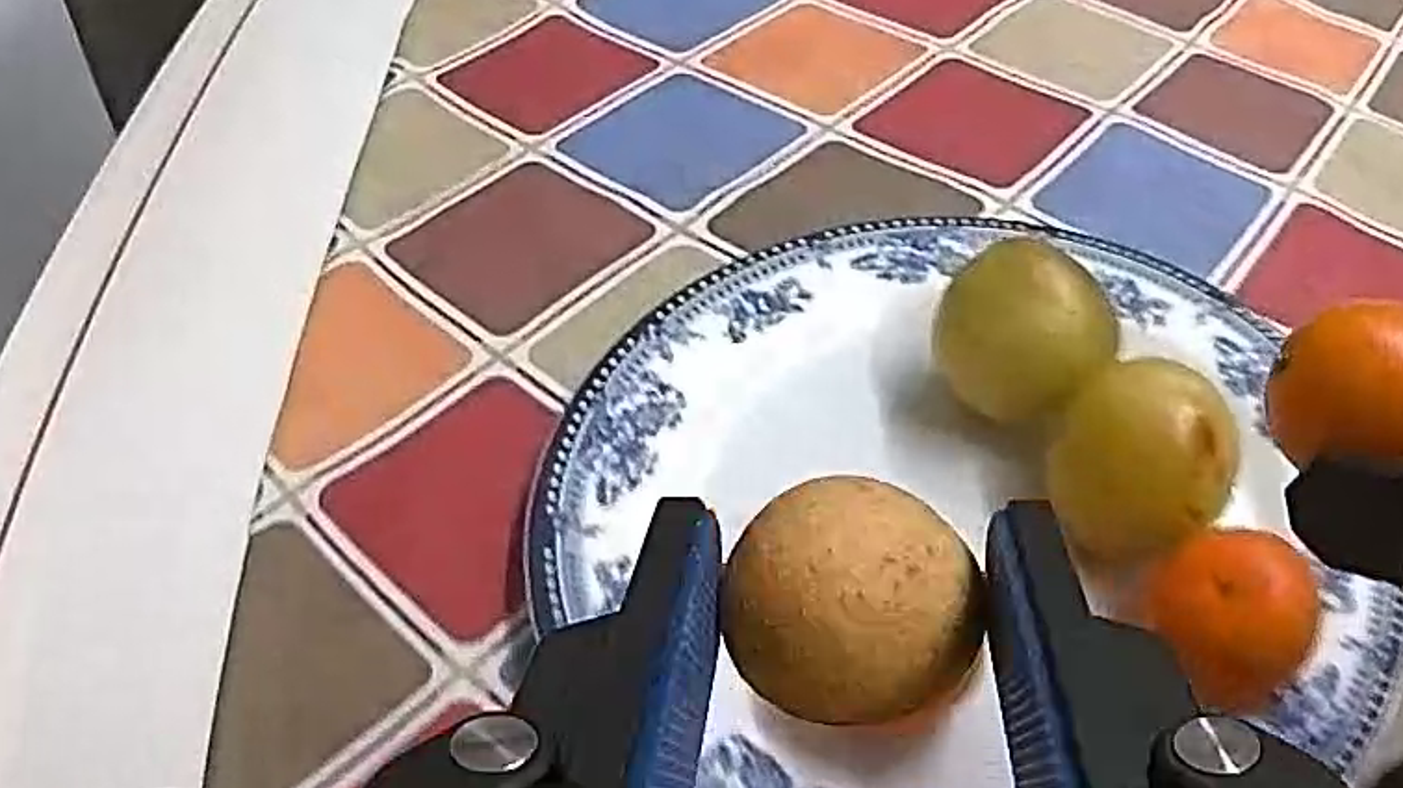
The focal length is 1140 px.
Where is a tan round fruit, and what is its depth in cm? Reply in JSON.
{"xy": [849, 594], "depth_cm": 10.6}
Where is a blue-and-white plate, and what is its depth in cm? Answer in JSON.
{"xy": [787, 369], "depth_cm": 31.6}
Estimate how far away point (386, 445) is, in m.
0.29
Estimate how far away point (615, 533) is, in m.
0.27
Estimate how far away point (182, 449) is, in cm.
28.8
